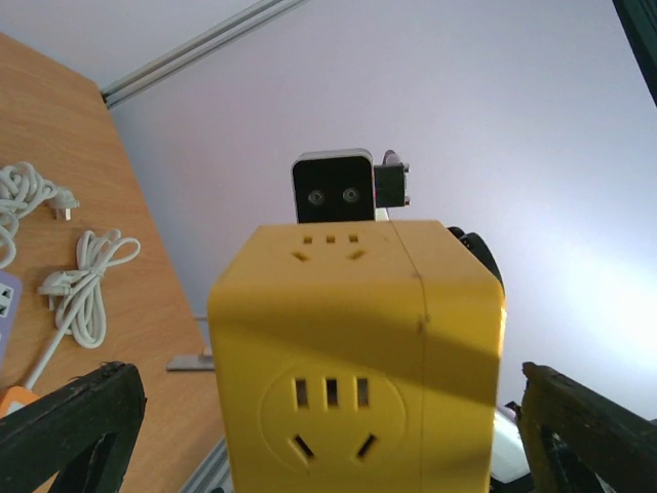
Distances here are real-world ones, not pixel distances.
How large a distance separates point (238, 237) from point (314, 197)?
1.987 feet

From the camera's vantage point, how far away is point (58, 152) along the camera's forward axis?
585mm

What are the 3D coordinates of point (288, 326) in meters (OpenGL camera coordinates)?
(-0.007, -0.016, -0.080)

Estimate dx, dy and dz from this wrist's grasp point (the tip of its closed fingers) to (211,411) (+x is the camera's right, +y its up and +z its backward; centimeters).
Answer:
(-19.2, -25.0, -58.1)

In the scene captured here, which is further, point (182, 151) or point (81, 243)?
point (182, 151)

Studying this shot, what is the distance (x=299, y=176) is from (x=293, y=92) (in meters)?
0.627

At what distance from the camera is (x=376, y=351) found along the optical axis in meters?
0.080

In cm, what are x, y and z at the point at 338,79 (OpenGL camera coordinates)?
(2.5, 31.3, -76.6)

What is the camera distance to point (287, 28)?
775mm

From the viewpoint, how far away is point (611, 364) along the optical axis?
722 mm

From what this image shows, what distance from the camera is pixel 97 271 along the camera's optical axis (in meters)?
0.514

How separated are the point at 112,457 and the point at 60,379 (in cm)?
44.3

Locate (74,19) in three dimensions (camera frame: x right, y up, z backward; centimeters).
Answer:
(-39.1, 35.0, -62.0)

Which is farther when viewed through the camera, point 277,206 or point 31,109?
point 277,206

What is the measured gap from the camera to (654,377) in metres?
0.714

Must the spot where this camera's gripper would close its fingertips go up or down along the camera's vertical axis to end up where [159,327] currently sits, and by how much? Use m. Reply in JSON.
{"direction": "down", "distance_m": 0.100}

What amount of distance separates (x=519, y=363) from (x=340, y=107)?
58.7cm

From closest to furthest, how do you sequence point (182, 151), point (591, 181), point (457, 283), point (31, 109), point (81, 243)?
point (457, 283), point (81, 243), point (31, 109), point (591, 181), point (182, 151)

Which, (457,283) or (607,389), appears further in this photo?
(607,389)

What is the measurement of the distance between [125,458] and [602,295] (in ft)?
2.738

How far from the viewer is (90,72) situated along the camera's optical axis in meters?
0.748

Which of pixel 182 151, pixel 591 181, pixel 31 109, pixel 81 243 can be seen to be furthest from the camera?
pixel 182 151

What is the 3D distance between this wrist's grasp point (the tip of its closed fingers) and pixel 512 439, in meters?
0.384

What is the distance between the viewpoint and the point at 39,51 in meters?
0.648

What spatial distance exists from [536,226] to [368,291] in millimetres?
752

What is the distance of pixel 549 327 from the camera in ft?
2.402

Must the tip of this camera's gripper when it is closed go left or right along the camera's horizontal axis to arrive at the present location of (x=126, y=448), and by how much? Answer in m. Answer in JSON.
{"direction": "left", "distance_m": 0.044}
